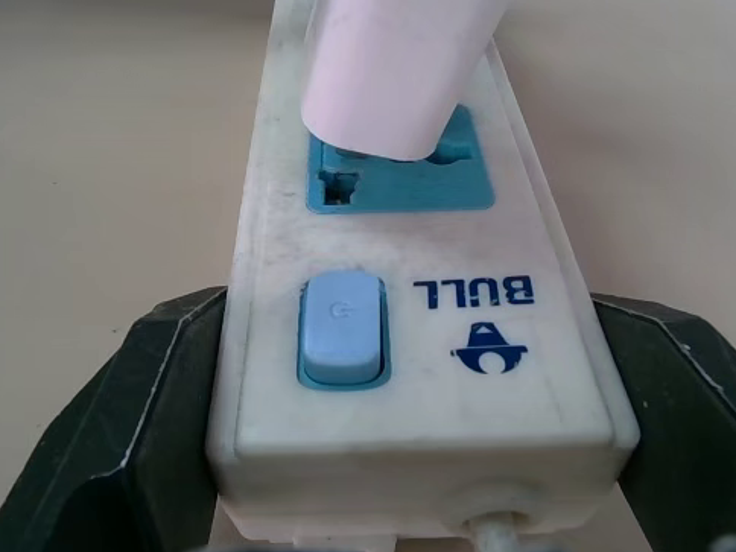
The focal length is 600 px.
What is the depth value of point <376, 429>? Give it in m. 0.075 metres.
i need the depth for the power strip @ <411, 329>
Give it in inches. 3.3 inches.
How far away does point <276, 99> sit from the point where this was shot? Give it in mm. 122 millimetres.
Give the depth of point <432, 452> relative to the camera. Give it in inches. 2.9 inches.
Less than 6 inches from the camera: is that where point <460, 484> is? Yes.
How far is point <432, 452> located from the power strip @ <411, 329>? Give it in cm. 1.7 centimetres.
